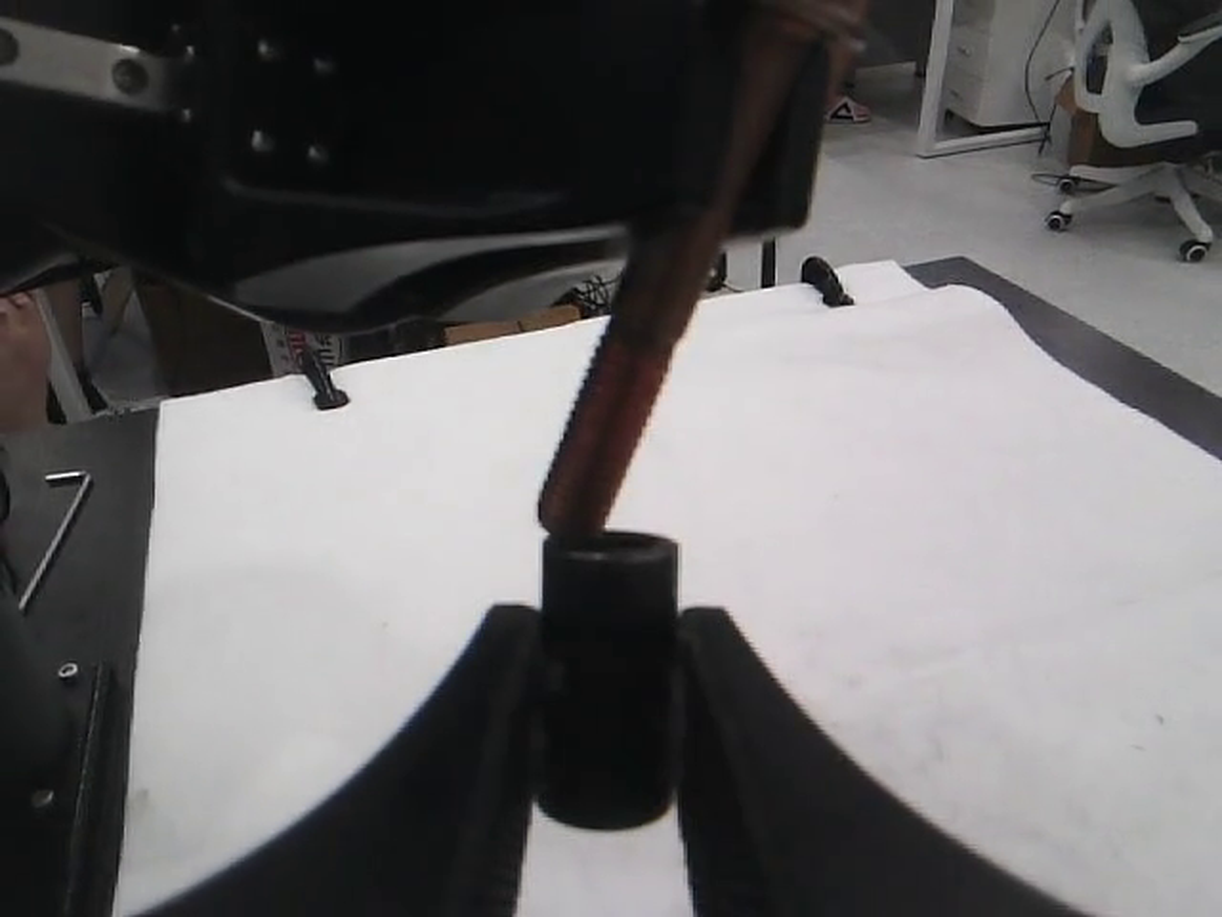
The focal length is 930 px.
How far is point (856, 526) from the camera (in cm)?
51.8
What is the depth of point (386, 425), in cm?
62.6
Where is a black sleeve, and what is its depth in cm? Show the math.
Pixel: (608, 726)
Endpoints: (608, 830), (611, 532)
Span in pixels = sqrt((611 - 608)^2 + (830 - 532)^2) = 298 px
Physical span ≈ 3.3 cm
Depth = focal length * physical span / span in pixels = 930 * 3.3 / 298 = 10.3 cm
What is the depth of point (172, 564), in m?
0.514
